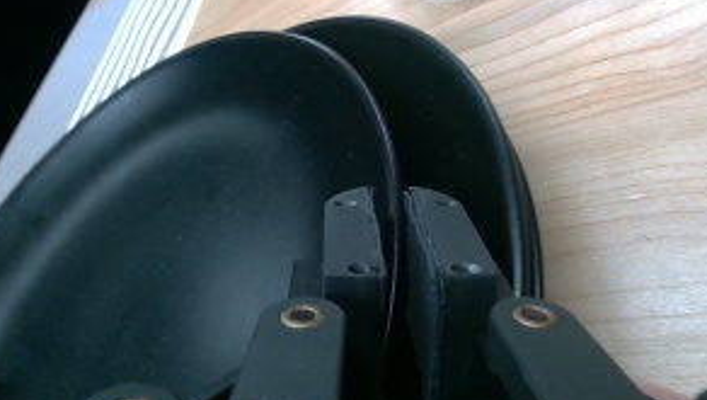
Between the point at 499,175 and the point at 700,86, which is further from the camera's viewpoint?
the point at 700,86

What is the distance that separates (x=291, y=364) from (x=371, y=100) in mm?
86

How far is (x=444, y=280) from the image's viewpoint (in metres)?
0.075

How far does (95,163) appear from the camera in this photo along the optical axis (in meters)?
0.227

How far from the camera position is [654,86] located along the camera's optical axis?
0.137 metres

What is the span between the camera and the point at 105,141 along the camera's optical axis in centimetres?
22.6

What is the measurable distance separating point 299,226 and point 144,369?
75 mm

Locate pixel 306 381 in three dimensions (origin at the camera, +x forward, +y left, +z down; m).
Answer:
(0.058, 0.005, 0.020)

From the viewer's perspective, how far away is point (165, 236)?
0.202 metres

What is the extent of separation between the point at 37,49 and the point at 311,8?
127.8 cm

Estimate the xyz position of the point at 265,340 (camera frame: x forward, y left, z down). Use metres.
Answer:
(0.064, 0.011, 0.017)

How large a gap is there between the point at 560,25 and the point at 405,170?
0.076 metres

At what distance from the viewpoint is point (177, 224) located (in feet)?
0.662

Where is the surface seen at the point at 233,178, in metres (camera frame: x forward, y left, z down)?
(0.194, 0.044, -0.008)

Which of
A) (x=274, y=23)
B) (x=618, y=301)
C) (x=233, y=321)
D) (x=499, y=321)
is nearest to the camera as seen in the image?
(x=499, y=321)

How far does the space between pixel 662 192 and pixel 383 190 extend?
6.5cm

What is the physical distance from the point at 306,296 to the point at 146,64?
0.374m

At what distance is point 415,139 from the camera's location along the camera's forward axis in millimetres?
140

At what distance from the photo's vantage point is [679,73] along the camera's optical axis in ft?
0.442

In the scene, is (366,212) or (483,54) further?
(483,54)

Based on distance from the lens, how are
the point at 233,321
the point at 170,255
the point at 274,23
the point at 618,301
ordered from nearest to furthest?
the point at 618,301
the point at 233,321
the point at 170,255
the point at 274,23

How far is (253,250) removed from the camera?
0.175 meters

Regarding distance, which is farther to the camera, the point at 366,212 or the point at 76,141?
the point at 76,141
